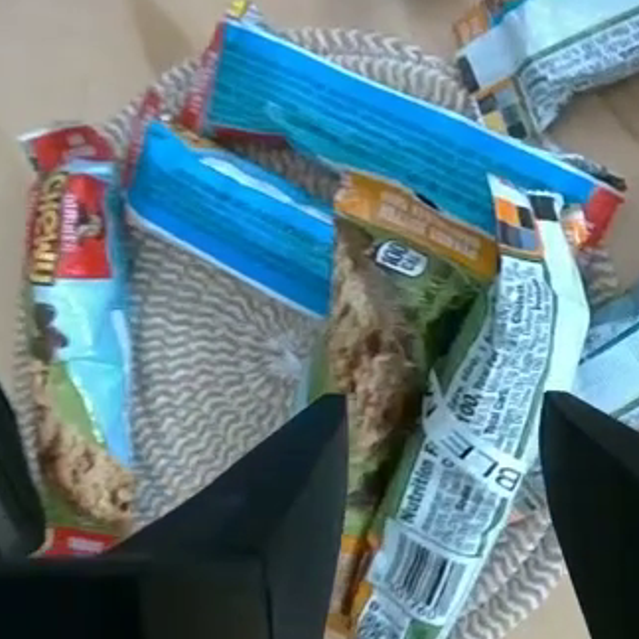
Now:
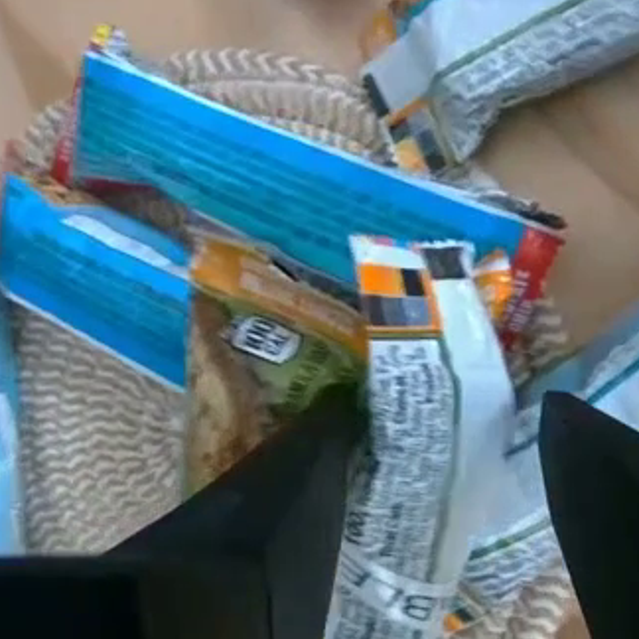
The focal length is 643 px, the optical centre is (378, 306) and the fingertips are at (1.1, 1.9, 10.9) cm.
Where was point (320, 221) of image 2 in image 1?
[432, 170]
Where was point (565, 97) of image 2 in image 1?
[624, 86]
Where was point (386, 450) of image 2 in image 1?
[503, 343]
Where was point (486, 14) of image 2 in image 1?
[571, 13]
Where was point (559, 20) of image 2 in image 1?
[632, 22]
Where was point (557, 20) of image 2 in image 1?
[630, 22]
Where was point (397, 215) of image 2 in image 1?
[495, 168]
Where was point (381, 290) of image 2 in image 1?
[507, 219]
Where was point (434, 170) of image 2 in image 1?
[518, 138]
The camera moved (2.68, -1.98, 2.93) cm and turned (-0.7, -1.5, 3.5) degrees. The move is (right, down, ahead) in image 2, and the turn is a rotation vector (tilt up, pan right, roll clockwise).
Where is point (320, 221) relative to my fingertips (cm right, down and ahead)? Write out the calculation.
In image 1: (432, 170)
Lens distortion: small
Without the rotation = (432, 170) rotated by (0.7, 1.5, -3.5) degrees = (440, 158)
Parallax in x = 440 - 320 = 120 px
Pixels from centre = 440 - 378 = 62 px
Depth = (focal length * move right - pixels from centre * move ahead) / parallax = (643 * 2.68 - 62 * 2.93) / 120 = (1723.24 - 181.66) / 120 = 1541.58 / 120 = 12.8 cm
Right of the camera = (x - centre x) * depth / focal length = (320 - 378) * 12.8 / 643 = -1.2 cm
Down from the camera = (y - centre y) * depth / focal length = (221 - 306) * 12.8 / 643 = -1.7 cm
From the fingertips = (right, down, depth) - fingertips = (-1.2, -1.7, 12.8) - (1.1, 1.9, 10.9) = (-2.3, -3.6, 1.9) cm
If I closed now, would that point be between the fingertips? no
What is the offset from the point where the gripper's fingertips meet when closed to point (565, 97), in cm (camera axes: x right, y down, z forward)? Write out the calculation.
In image 1: (624, 86)
Lens distortion: small
Without the rotation = (624, 86) rotated by (0.7, 1.5, -3.5) degrees = (630, 60)
Parallax in x = 630 - 565 = 65 px
Pixels from centre = 630 - 378 = 252 px
Depth = (focal length * move right - pixels from centre * move ahead) / parallax = (643 * 2.68 - 252 * 2.93) / 65 = (1723.24 - 738.36) / 65 = 984.88 / 65 = 15.2 cm
Right of the camera = (x - centre x) * depth / focal length = (565 - 378) * 15.2 / 643 = 4.4 cm
Down from the camera = (y - centre y) * depth / focal length = (97 - 306) * 15.2 / 643 = -4.9 cm
From the fingertips = (right, down, depth) - fingertips = (4.4, -4.9, 15.2) - (1.1, 1.9, 10.9) = (3.3, -6.8, 4.3) cm
If I closed now, would that point be between the fingertips? no
